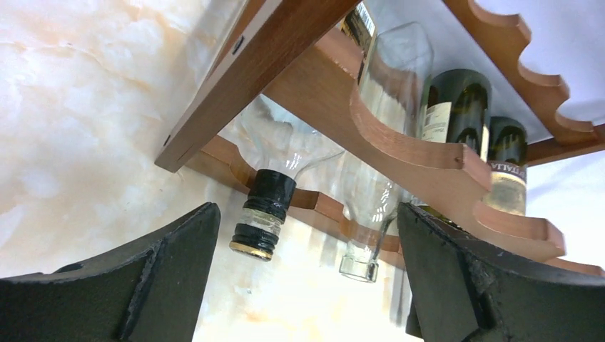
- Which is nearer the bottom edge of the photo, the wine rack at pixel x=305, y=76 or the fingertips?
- The fingertips.
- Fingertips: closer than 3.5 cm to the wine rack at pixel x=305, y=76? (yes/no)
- No.
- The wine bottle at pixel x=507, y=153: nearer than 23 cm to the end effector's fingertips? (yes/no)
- No.
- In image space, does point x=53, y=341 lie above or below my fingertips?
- Below.
